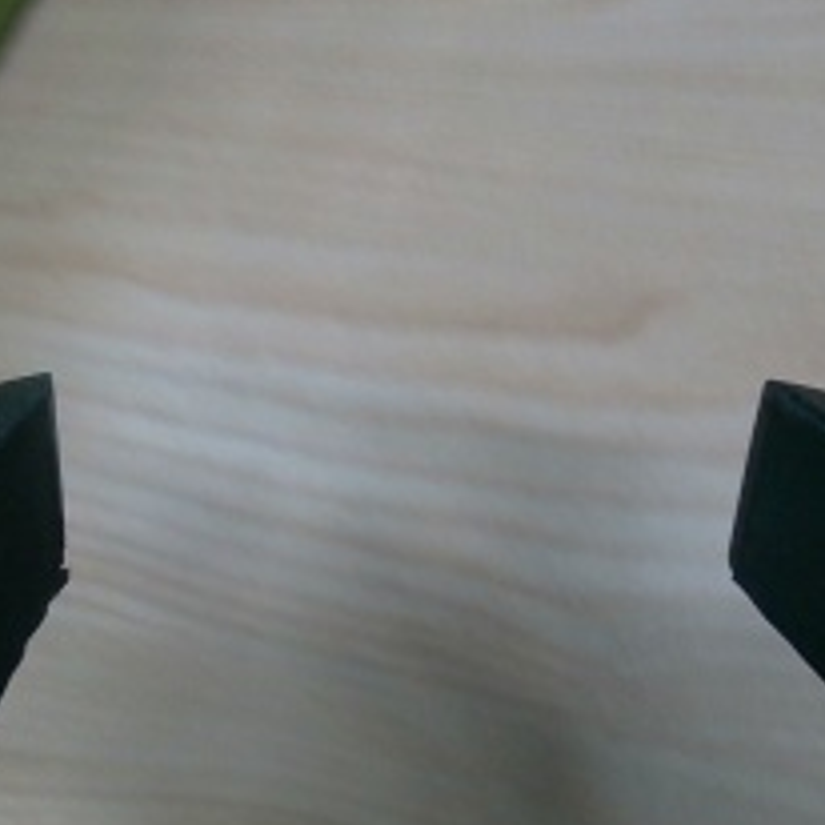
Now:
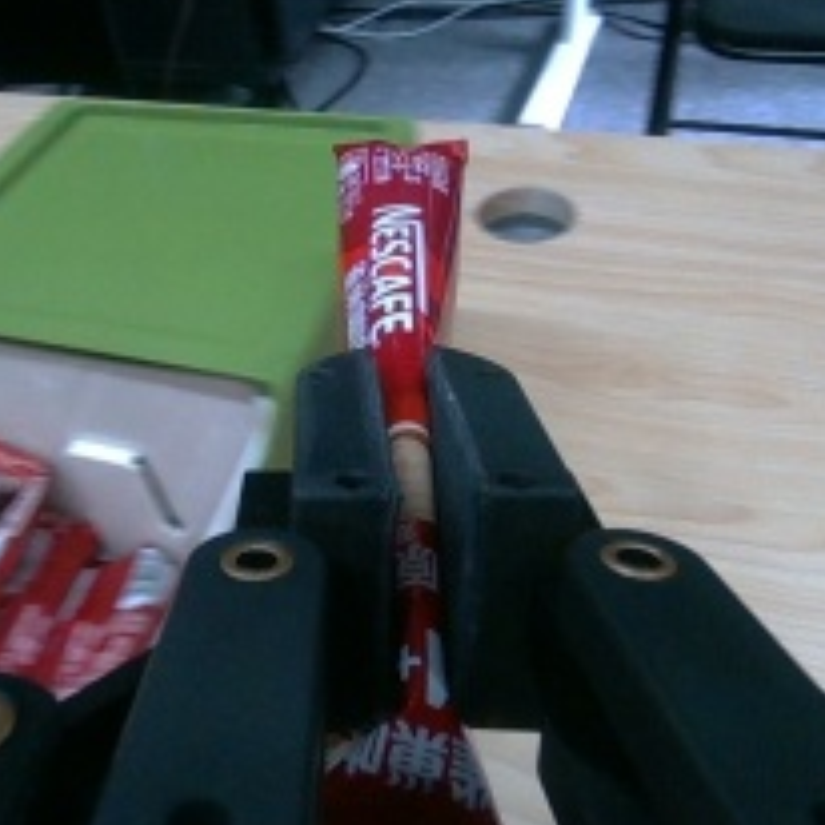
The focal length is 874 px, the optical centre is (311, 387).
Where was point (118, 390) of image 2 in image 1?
out of view
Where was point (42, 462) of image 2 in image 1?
out of view
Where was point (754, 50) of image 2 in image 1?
out of view
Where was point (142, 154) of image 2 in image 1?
out of view
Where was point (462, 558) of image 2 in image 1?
on the gripper
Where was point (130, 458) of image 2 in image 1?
out of view
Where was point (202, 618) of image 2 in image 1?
on the gripper
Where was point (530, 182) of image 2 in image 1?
out of view
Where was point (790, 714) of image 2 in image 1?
on the gripper
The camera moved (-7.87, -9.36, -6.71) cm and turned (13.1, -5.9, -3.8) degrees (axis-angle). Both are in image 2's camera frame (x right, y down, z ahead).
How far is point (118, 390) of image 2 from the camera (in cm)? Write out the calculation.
Match in image 1: out of view, so can't triangulate
Estimated depth ≈ 23.6 cm
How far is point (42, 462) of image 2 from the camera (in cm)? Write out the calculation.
Match in image 1: out of view, so can't triangulate
Estimated depth ≈ 27.3 cm
